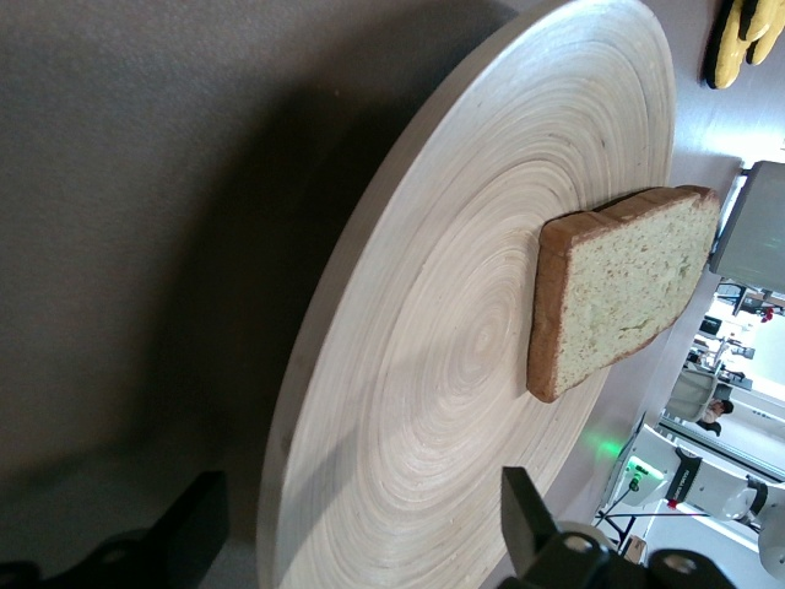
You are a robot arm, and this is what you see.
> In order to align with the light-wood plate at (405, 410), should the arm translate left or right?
Pretty sure it's right.
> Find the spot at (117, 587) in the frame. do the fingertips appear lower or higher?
In the frame, the fingertips appear higher than the spot at (117, 587).
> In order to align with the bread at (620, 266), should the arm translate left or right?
Pretty sure it's right.
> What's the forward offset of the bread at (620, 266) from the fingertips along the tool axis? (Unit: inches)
4.2 inches ahead.
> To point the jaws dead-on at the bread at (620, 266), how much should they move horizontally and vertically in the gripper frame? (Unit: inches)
Move the gripper 5.3 inches right and 2.8 inches up.
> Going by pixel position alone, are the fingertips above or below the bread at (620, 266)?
In the photo, the fingertips are below the bread at (620, 266).
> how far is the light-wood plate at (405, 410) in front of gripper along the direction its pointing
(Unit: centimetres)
4.0 centimetres.
